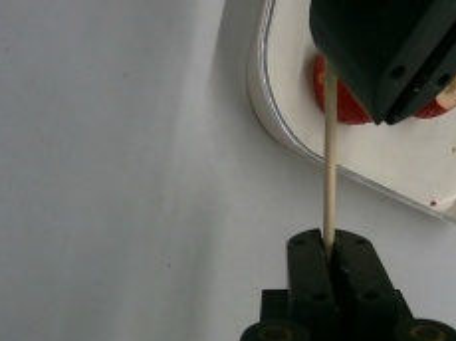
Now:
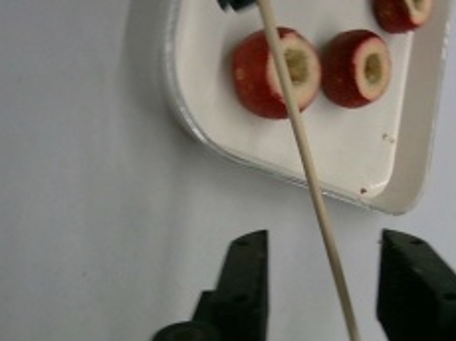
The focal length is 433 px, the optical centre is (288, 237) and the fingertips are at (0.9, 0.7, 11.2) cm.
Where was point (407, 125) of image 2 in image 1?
out of view
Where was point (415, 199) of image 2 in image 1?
out of view
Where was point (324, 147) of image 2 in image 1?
[396, 158]
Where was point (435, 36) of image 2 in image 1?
out of view
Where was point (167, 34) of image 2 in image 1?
[262, 33]
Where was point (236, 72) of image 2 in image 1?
[318, 77]
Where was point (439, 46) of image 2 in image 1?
out of view
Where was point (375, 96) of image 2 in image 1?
[451, 105]
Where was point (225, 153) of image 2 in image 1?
[307, 151]
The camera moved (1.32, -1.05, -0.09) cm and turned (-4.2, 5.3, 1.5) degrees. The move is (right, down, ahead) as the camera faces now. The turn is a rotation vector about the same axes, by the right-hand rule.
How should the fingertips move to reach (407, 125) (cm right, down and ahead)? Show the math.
Same point in image 1: out of view, so can't triangulate
Depth: about 22.8 cm
Right of the camera = (x - centre x) * depth / focal length = (407 - 288) * 22.8 / 433 = 6.3 cm
Down from the camera = (y - centre y) * depth / focal length = (125 - 237) * 22.8 / 433 = -5.9 cm
From the fingertips = (right, down, depth) - fingertips = (6.3, -5.9, 22.8) - (0.9, 0.7, 11.2) = (5.4, -6.6, 11.6) cm
Between the fingers? no
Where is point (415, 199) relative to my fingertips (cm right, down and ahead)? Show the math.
Same point in image 1: out of view, so can't triangulate
Depth: about 21.6 cm
Right of the camera = (x - centre x) * depth / focal length = (415 - 288) * 21.6 / 433 = 6.3 cm
Down from the camera = (y - centre y) * depth / focal length = (199 - 237) * 21.6 / 433 = -1.9 cm
From the fingertips = (right, down, depth) - fingertips = (6.3, -1.9, 21.6) - (0.9, 0.7, 11.2) = (5.4, -2.6, 10.4) cm
Between the fingers? no
